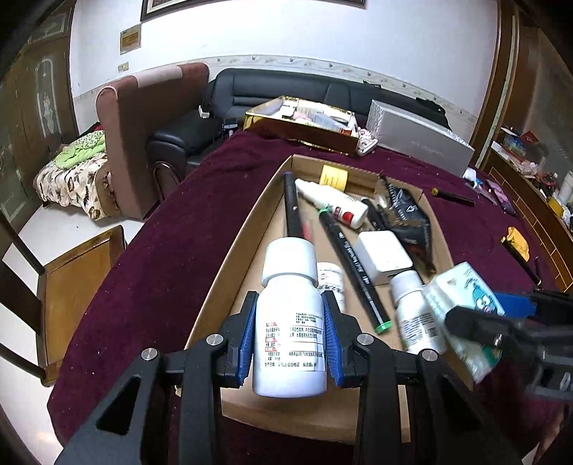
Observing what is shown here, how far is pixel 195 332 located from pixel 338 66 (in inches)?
70.13

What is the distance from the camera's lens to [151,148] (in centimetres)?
103.9

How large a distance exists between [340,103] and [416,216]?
133.9 centimetres

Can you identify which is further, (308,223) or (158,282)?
(308,223)

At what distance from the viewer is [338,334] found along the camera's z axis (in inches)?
3.10

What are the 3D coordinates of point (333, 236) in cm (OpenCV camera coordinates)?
(4.6, 0.4, 21.7)

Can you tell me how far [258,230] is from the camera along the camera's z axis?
214 millimetres

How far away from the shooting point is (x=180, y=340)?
0.446 feet

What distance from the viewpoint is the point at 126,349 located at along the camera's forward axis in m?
0.12

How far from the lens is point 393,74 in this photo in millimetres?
1200

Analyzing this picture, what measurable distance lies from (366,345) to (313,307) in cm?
3.0

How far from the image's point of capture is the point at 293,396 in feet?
0.22

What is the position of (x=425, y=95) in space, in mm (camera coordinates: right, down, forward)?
(1087, -1098, 1236)

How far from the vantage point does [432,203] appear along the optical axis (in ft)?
1.09

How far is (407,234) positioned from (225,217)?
0.19m

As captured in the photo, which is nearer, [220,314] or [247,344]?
[247,344]

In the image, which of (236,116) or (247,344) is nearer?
(247,344)

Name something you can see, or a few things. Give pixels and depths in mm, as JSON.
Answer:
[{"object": "white plastic pill bottle", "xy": [289, 319], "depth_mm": 85}, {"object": "maroon-clothed bench", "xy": [150, 244], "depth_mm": 193}, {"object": "shallow cardboard tray", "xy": [247, 229], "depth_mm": 190}]
